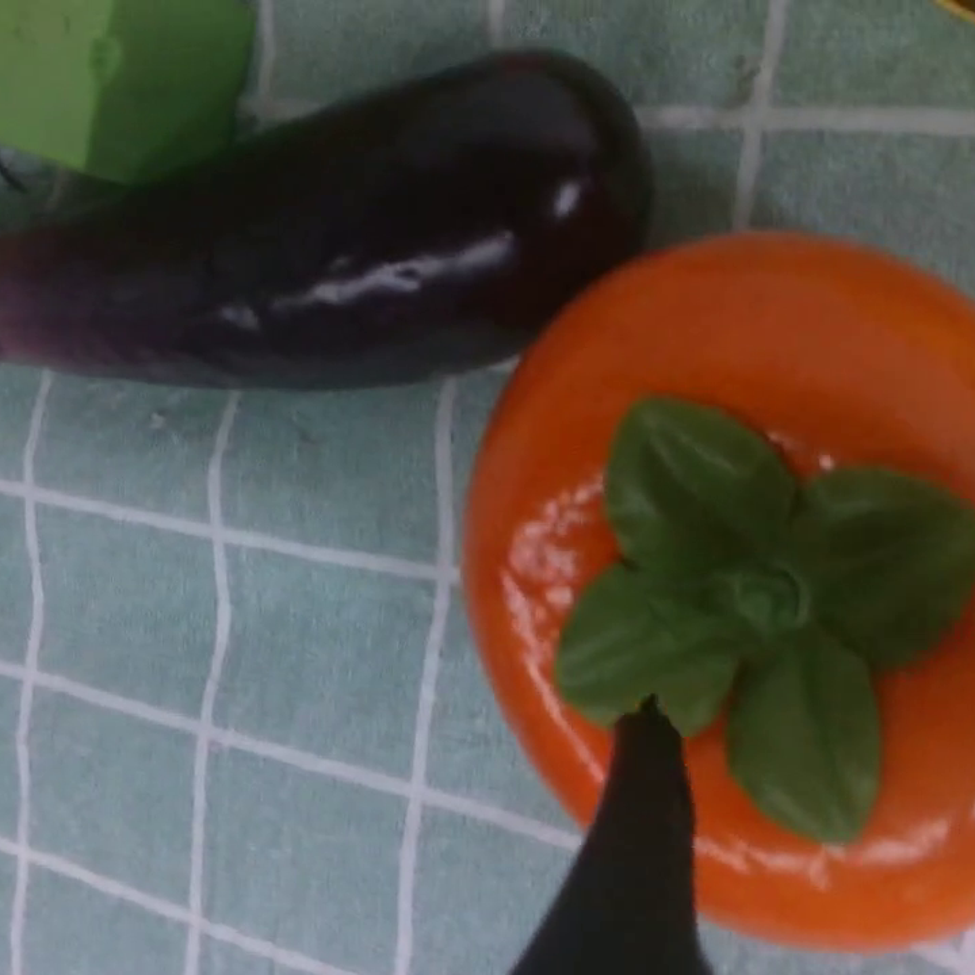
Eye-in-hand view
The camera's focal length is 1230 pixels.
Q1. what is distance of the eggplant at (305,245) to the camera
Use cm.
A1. I'd say 18.7 centimeters.

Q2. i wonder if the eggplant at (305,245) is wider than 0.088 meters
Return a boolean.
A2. false

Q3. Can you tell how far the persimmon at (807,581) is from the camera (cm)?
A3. I'd estimate 13.8 centimeters.

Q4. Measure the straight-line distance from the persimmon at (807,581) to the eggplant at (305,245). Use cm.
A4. Roughly 9.5 centimeters in a straight line.

